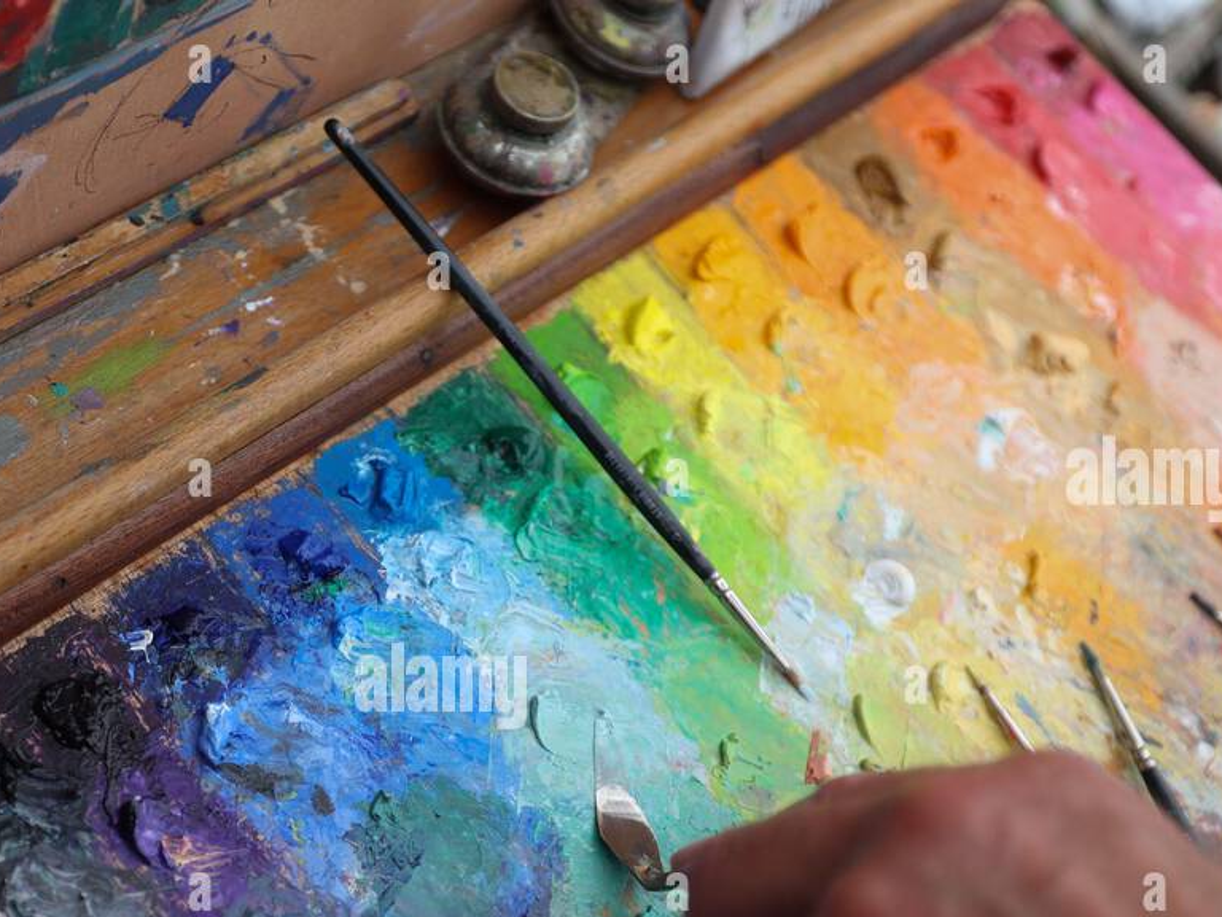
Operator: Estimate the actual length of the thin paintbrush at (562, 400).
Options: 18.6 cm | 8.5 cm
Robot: 18.6 cm
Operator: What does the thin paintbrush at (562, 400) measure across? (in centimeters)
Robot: 0.6 cm.
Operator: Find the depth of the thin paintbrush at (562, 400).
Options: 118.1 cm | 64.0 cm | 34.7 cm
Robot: 64.0 cm
